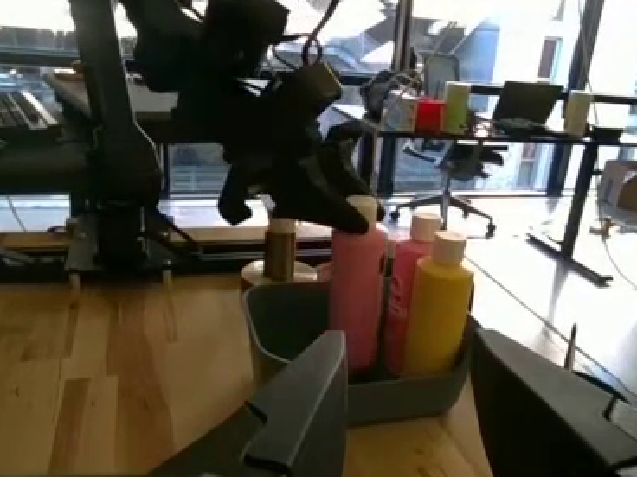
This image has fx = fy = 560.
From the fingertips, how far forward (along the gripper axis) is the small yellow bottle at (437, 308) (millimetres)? Close to 330 millimetres.
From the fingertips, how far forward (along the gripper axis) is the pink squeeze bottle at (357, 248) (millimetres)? Close to 372 millimetres.
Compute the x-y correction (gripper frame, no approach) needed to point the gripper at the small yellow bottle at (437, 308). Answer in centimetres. It's 4.9 centimetres right and 15.3 centimetres down.
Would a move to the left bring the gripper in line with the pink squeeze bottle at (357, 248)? Yes
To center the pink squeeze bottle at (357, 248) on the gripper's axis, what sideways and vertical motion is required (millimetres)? Move the gripper 19 millimetres left and 115 millimetres down.
